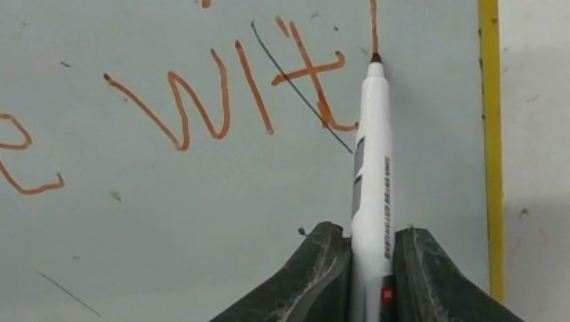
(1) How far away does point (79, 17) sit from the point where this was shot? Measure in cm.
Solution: 18.8 cm
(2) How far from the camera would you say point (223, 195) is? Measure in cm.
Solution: 21.9 cm
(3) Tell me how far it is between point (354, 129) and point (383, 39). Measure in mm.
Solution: 32 mm
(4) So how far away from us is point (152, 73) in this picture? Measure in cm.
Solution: 19.5 cm
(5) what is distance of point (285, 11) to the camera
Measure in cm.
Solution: 17.5 cm
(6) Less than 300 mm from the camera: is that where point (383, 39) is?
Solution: Yes
